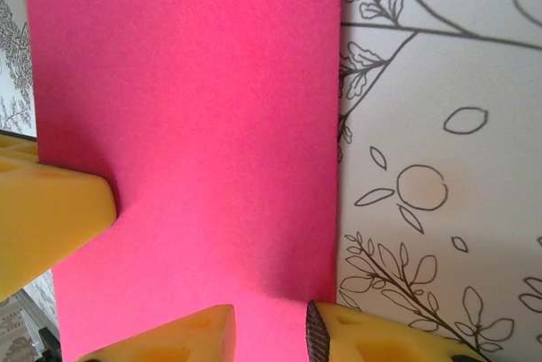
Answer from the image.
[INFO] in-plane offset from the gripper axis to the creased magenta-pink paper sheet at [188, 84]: left 2 centimeters and up 6 centimeters
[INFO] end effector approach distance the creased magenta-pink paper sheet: 2 centimeters
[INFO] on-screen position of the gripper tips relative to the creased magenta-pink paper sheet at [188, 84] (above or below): below
